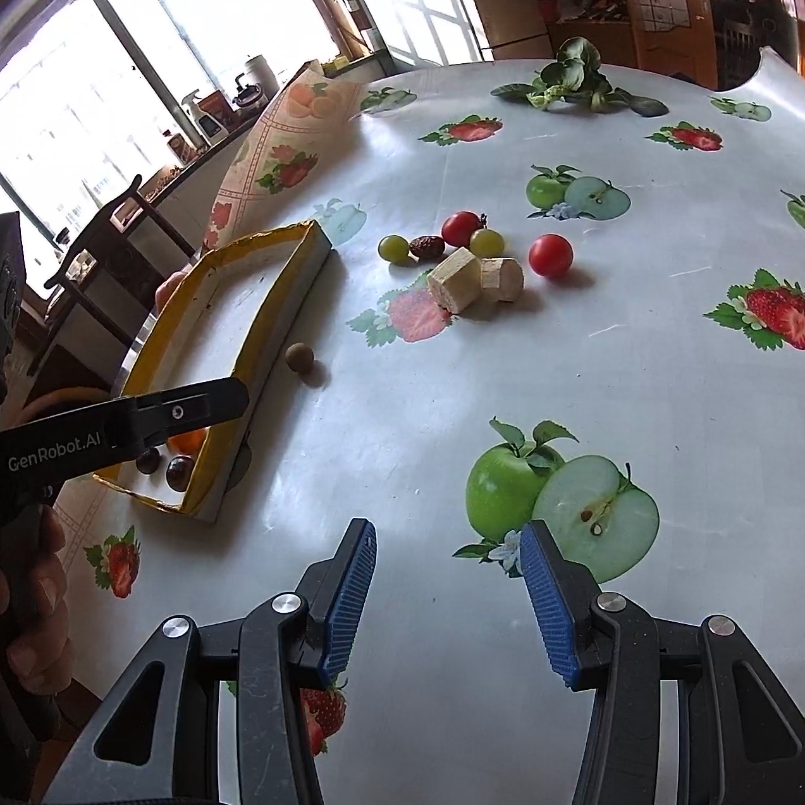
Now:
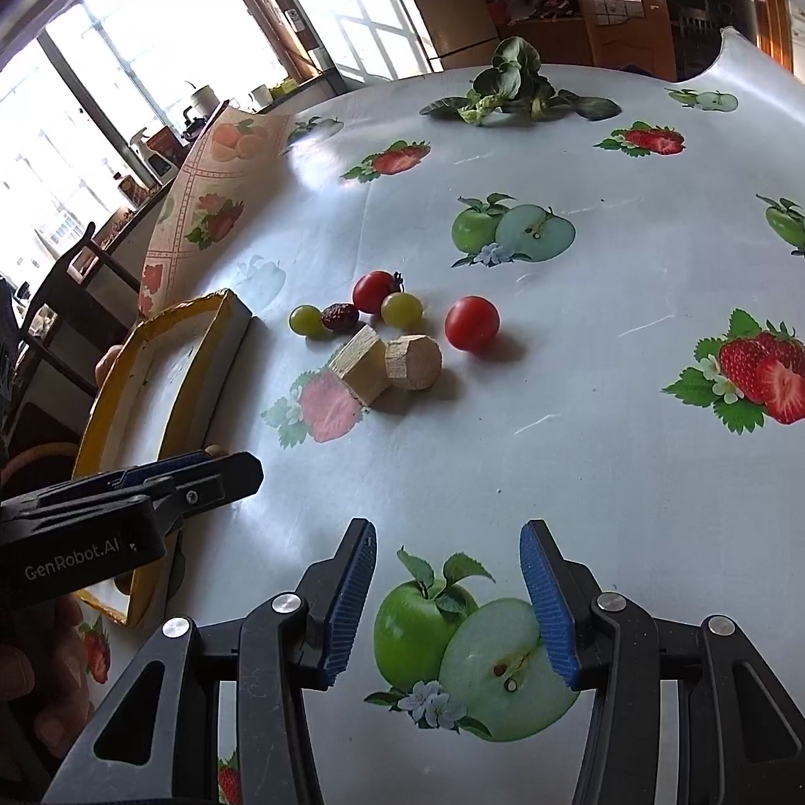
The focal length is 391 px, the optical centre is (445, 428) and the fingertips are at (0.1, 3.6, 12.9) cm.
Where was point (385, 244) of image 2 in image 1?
[465, 196]
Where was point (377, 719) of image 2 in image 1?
[465, 574]
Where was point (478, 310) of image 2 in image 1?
[556, 246]
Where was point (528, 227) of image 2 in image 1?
[592, 194]
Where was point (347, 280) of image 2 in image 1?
[430, 221]
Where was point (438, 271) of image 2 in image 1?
[515, 220]
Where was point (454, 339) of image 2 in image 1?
[535, 266]
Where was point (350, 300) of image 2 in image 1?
[438, 233]
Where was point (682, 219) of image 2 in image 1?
[719, 202]
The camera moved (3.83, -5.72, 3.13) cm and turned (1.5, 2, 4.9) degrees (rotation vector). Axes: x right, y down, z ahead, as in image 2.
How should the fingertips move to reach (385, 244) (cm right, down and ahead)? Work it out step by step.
Same point in image 1: (465, 196)
Lens distortion: too large to triangulate
Estimated depth ≈ 28.8 cm
Right of the camera ≈ -4.9 cm
Down from the camera ≈ -14.8 cm
Offset = (right, down, depth) - fingertips = (-4.9, -14.8, 28.8) - (0.1, 3.6, 12.9) = (-5.0, -18.4, 15.9) cm
Would the fingertips close on that exact spot? no
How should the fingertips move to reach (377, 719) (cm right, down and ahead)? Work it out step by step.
Same point in image 1: (465, 574)
Lens distortion: too large to triangulate
Estimated depth ≈ 13.2 cm
Right of the camera ≈ -2.9 cm
Down from the camera ≈ 12.6 cm
Offset = (right, down, depth) - fingertips = (-2.9, 12.6, 13.2) - (0.1, 3.6, 12.9) = (-3.0, 9.0, 0.3) cm
Would the fingertips close on that exact spot? no
